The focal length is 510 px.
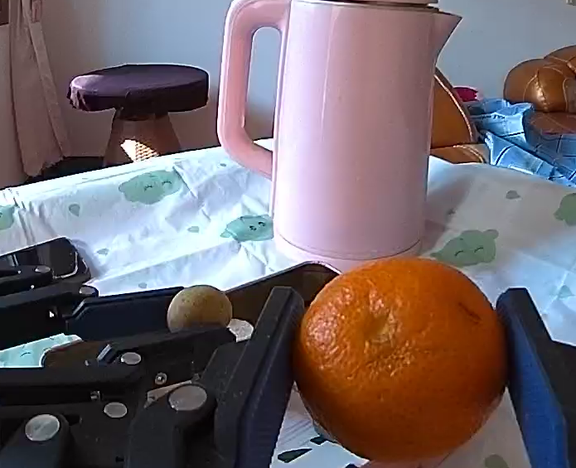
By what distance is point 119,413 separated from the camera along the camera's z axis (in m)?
0.138

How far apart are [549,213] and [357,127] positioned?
19.5 centimetres

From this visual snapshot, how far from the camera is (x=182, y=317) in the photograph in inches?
7.91

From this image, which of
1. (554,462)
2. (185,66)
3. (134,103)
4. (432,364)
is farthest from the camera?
(185,66)

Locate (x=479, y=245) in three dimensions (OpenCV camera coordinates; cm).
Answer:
(17.2, 1.3, 43.8)

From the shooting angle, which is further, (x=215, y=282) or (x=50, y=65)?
(x=50, y=65)

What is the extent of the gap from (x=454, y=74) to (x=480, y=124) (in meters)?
1.301

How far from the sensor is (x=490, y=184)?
18.27 inches

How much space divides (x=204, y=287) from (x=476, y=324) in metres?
0.134

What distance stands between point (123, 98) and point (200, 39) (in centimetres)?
65.2

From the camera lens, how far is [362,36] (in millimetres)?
344

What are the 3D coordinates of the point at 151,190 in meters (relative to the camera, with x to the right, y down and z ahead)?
(-0.139, -0.040, 0.502)

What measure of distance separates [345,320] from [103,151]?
2486 mm

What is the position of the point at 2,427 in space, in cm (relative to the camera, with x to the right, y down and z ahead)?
(-8.2, 5.5, 11.9)

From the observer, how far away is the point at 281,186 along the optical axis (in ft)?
1.451

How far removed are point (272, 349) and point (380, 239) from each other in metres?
0.322

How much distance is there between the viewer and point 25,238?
42.3 centimetres

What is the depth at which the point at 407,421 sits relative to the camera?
0.091 m

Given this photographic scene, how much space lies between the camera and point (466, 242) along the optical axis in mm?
446

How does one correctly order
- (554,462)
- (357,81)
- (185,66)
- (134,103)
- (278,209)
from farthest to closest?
(185,66) → (134,103) → (278,209) → (357,81) → (554,462)

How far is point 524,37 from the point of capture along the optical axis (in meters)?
2.417

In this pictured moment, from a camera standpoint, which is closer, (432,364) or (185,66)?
(432,364)
